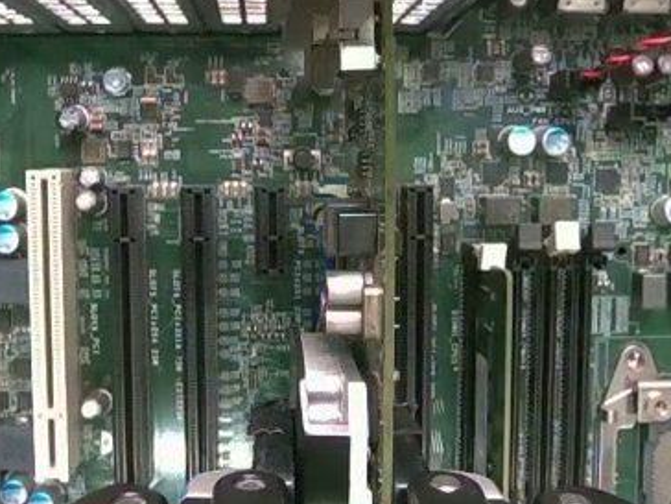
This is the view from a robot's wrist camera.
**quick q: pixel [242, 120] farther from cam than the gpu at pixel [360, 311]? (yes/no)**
Yes.

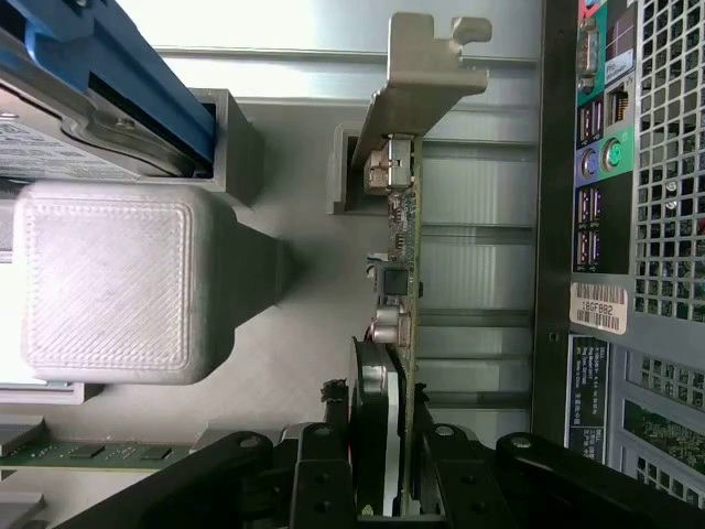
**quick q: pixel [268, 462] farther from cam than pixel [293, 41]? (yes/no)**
No.

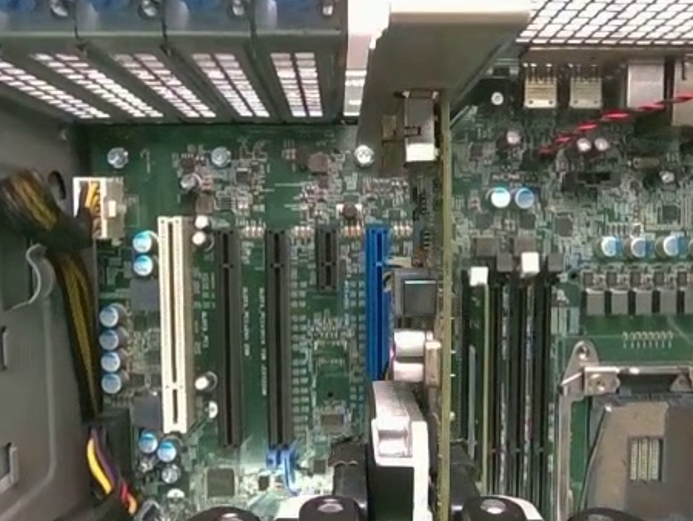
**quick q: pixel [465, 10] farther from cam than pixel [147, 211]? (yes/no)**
No.

